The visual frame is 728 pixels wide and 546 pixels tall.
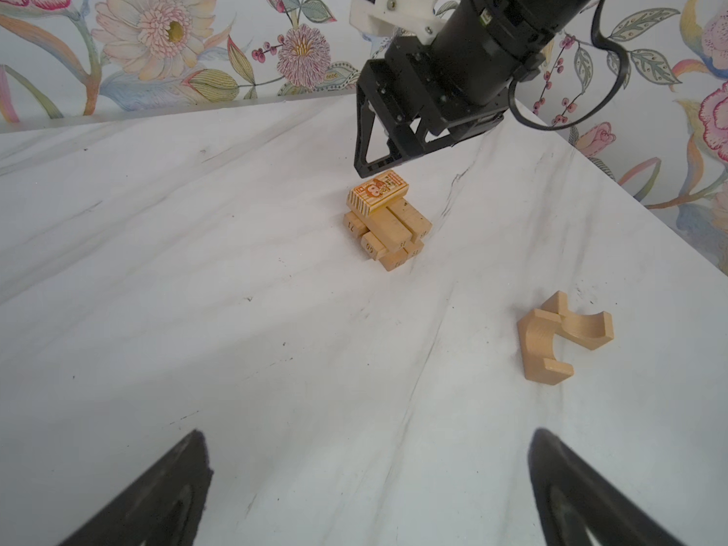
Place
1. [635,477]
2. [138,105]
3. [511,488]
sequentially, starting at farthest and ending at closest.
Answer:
[138,105] > [635,477] > [511,488]

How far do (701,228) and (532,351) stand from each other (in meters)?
0.474

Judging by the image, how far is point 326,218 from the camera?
37.5 centimetres

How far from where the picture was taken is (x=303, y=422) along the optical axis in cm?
25.8

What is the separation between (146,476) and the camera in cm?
7.8

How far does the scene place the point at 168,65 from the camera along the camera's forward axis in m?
0.426

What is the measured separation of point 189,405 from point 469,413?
22.6cm

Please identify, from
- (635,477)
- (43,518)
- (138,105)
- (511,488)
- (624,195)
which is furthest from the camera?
(624,195)

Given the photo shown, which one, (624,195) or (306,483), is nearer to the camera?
(306,483)

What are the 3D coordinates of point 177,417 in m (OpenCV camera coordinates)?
(-0.135, 0.097, 0.243)

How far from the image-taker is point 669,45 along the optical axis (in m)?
0.500

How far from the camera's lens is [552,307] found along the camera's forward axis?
1.124 ft

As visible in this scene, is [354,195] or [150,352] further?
[354,195]

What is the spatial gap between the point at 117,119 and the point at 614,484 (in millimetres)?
646

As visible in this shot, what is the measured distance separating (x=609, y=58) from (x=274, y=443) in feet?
2.512

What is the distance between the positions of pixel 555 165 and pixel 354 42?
0.388m

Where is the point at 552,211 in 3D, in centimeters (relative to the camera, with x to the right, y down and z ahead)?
(27.3, -8.3, 46.8)

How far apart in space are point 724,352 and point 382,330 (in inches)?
16.57

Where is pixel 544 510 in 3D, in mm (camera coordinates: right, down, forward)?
(48, 59, 89)

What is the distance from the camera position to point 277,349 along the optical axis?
0.932 ft

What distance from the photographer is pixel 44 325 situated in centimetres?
25.9

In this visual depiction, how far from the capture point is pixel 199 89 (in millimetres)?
462

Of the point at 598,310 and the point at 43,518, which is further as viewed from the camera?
the point at 598,310
